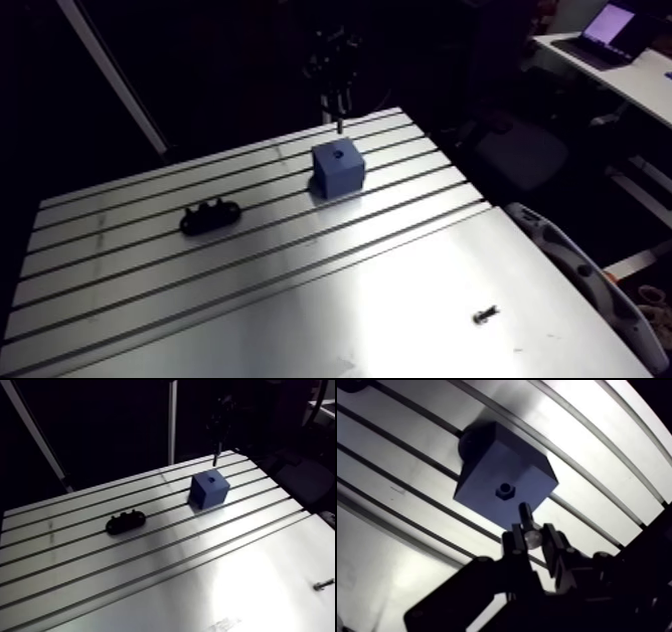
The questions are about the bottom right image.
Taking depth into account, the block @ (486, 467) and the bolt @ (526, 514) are 6.4 cm apart.
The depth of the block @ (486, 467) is 23.1 cm.
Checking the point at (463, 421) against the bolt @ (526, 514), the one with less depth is the bolt @ (526, 514).
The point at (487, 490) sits 24.4 cm from the camera.
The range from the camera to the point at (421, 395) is 25.8 cm.
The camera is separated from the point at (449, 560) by 38.6 cm.
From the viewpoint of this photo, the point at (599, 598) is 9.1 cm away.
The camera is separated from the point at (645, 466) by 30.8 cm.
